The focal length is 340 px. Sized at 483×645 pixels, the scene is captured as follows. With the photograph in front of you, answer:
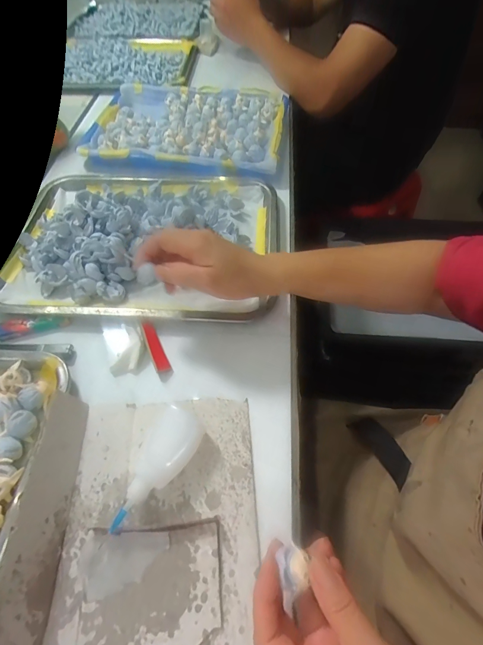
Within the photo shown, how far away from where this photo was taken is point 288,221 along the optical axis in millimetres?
505

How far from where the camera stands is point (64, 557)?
26.6cm

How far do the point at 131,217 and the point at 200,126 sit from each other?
0.846ft

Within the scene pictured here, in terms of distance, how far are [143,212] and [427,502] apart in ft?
1.421

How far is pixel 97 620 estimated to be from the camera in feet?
0.802

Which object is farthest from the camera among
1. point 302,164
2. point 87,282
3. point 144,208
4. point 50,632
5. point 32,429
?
point 302,164

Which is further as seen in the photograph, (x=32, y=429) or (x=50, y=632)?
(x=32, y=429)

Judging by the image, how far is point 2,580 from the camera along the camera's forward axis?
0.726 feet

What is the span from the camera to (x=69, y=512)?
28.2 centimetres

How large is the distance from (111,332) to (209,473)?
19.1 cm

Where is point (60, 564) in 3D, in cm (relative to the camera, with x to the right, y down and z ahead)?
(-13.9, 18.6, 26.3)

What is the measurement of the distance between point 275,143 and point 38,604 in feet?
1.989

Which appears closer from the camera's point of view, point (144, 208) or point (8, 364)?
point (8, 364)

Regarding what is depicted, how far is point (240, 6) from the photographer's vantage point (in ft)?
2.179

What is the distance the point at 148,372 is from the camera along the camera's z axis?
1.174 feet

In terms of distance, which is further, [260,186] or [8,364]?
[260,186]

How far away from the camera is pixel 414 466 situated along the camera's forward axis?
0.284 metres

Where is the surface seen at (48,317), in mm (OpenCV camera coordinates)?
(-221, -6, 391)

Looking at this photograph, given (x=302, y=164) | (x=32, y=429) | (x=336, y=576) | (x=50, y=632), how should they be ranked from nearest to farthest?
(x=336, y=576) → (x=50, y=632) → (x=32, y=429) → (x=302, y=164)

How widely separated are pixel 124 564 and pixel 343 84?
0.909 meters

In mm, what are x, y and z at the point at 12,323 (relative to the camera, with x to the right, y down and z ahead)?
(-261, 2, 389)

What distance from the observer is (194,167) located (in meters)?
0.525

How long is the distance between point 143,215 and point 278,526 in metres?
0.387
